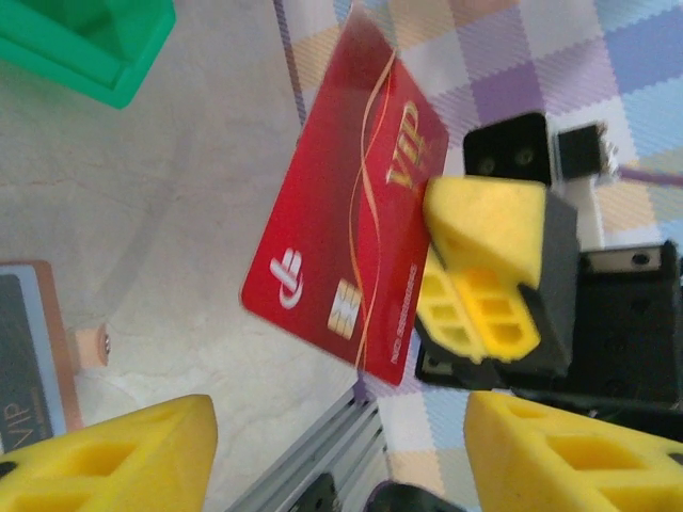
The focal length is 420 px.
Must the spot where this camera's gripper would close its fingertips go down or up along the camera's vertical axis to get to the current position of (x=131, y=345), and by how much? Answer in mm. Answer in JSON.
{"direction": "down", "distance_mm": 22}

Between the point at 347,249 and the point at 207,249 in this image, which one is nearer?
the point at 347,249

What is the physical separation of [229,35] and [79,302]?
0.382 metres

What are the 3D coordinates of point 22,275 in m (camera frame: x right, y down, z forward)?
(-0.157, 0.009, 0.209)

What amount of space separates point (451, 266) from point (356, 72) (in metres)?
0.061

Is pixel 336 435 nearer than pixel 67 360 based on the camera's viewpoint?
No

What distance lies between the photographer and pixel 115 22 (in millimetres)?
264

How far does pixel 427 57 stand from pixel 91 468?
69.9 cm

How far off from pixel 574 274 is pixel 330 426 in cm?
41.9

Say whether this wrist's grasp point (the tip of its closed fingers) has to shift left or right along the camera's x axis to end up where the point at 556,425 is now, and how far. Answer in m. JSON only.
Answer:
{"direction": "right", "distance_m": 0.038}

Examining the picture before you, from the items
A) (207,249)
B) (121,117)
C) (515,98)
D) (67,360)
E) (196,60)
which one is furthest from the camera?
(515,98)

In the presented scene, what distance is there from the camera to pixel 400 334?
104 millimetres

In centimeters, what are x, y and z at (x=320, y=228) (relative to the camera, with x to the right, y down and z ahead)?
(-0.3, -0.6, 8.6)

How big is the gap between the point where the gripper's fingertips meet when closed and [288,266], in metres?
0.037

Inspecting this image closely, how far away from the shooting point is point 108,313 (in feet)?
0.849

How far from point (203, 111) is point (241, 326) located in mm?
211

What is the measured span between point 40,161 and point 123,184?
57mm

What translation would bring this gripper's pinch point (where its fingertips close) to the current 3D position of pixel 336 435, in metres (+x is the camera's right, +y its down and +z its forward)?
(0.001, 0.182, 0.415)

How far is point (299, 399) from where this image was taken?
0.449 metres

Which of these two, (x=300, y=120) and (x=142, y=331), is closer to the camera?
(x=142, y=331)

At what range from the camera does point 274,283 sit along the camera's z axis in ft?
0.252

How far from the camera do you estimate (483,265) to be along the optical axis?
0.119m

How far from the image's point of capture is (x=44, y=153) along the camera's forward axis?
0.244 m

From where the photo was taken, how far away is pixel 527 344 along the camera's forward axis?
0.426 ft

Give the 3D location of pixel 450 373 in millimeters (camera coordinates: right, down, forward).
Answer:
(50, 50, 181)

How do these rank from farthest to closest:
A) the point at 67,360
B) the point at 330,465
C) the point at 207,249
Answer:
the point at 330,465
the point at 207,249
the point at 67,360

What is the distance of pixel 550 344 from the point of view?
0.411 ft
